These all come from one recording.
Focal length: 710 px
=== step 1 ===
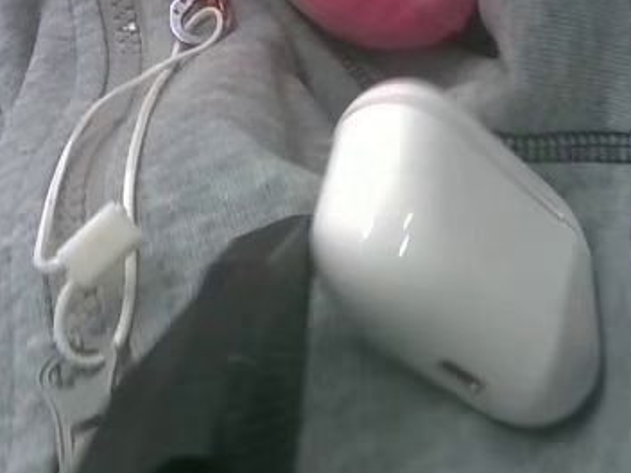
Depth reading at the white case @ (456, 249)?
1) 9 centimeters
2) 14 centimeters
1
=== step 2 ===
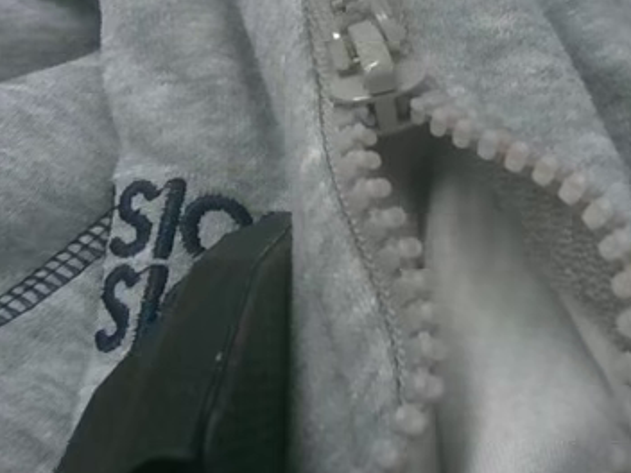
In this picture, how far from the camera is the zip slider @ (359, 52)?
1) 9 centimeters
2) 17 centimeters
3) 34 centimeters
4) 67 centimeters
1
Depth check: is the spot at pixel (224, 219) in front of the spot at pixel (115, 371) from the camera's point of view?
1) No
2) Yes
1
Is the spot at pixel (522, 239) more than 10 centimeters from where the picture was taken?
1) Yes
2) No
2
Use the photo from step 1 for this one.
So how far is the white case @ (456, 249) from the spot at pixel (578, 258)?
2 centimeters
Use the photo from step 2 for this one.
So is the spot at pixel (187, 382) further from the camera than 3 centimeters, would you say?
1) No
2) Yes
2
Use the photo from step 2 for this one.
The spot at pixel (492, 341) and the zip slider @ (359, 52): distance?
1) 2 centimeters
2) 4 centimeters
2
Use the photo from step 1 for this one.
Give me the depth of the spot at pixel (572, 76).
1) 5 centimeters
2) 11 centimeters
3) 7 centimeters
2
